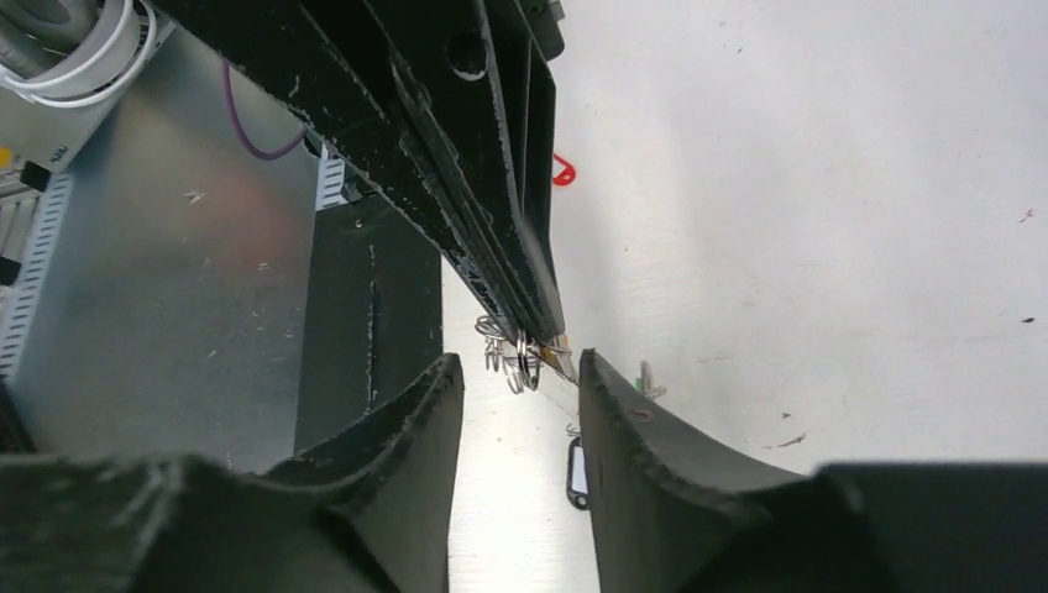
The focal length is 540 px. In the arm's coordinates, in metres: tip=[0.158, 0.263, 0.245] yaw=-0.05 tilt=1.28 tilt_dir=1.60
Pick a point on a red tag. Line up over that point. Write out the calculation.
Red tag: at (569, 173)
Going straight down, the gripper lands at: (609, 455)
Offset right in the image ≈ -0.020 m
Offset up in the image ≈ 0.226 m
Image right, in the arm's axes = (cos(yaw), sin(yaw)) = (cos(-0.05), sin(-0.05)) = (0.999, -0.050)
Image up, in the arm's axes = (-sin(yaw), cos(yaw)) = (0.050, 0.999)
Move = offset right * image right + offset up * image up = -0.020 * (0.999, -0.050) + 0.226 * (0.050, 0.999) = (-0.009, 0.227) m
Target = tip + move = (0.158, 0.263) + (-0.009, 0.227) = (0.149, 0.490) m
Distance to move = sqrt((-0.009)^2 + 0.227^2) = 0.227 m
Lined up already (within 0.02 m)? 0.227 >= 0.02, so no
